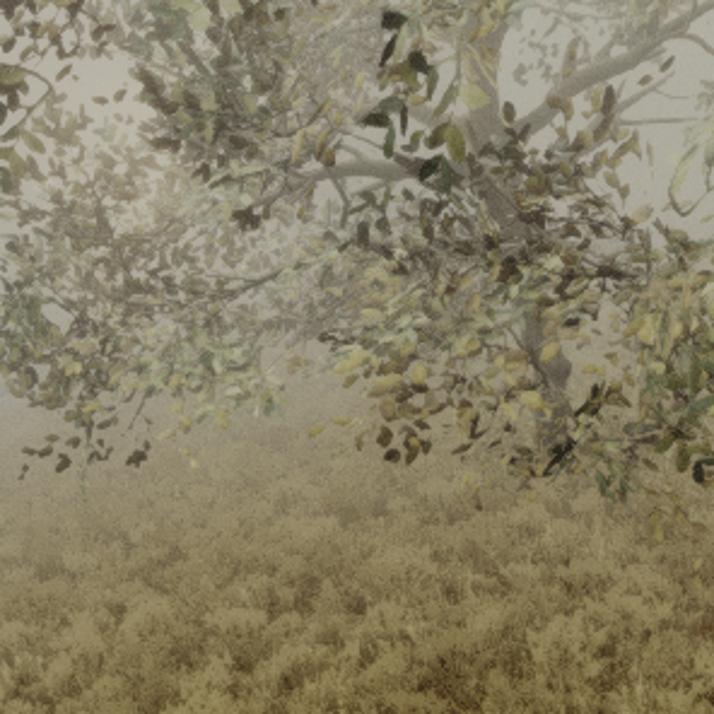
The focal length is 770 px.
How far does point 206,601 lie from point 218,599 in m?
0.13

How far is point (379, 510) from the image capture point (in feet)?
37.1

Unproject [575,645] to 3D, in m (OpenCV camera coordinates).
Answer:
(1.60, 2.18, 5.71)

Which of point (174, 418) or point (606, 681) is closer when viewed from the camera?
point (606, 681)

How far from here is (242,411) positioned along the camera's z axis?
20208 millimetres

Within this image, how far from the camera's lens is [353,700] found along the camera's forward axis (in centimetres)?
588

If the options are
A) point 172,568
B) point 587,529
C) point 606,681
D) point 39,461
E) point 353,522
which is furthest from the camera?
point 39,461

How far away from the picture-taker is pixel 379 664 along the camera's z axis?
595cm

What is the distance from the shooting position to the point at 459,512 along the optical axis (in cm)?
993

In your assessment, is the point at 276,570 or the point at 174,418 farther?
the point at 174,418

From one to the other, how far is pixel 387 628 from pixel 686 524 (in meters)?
2.66

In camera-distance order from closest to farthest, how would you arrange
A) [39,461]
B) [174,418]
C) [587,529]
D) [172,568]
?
[587,529] → [172,568] → [39,461] → [174,418]

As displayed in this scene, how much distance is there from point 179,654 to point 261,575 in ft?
5.11

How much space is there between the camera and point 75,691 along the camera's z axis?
690 centimetres

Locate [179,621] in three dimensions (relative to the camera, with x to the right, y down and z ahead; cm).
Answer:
(-184, 275, 748)

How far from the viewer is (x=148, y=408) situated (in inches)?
920

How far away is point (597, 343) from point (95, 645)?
46.6ft

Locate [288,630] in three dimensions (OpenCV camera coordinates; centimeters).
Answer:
(-71, 285, 759)

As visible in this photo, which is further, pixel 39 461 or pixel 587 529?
pixel 39 461

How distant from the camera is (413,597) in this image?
24.6ft

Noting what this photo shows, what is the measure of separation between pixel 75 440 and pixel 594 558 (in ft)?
19.6

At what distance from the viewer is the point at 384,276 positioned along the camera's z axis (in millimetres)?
7161

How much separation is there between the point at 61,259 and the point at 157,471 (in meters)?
5.81
